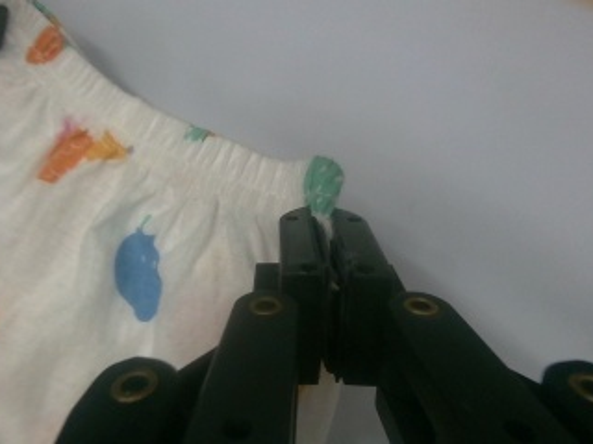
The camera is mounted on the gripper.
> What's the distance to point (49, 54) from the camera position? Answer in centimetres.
~16.8 cm
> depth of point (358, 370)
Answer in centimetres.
~8.0 cm
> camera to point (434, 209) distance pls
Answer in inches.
~6.3 in
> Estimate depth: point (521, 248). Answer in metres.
~0.152 m
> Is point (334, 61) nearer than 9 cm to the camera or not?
No
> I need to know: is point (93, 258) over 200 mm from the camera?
No
